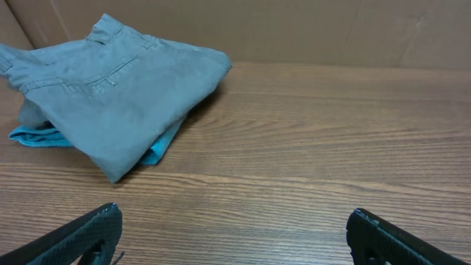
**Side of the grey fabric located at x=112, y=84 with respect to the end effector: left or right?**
left

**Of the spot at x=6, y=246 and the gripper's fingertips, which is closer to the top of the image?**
the gripper's fingertips

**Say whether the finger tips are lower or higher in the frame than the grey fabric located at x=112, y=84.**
lower

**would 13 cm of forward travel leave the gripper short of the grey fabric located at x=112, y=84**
yes

